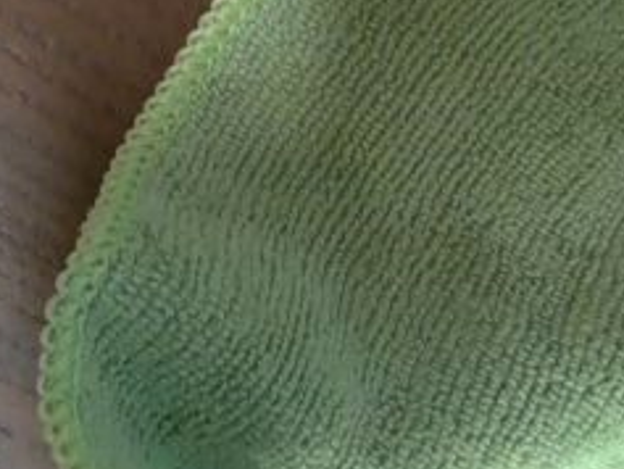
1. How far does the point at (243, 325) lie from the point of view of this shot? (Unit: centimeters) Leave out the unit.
12.4
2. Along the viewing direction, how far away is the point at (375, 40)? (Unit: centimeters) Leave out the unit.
13.0
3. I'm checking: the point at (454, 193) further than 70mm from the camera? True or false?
True
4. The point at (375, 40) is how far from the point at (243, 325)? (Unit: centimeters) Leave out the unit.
4.5
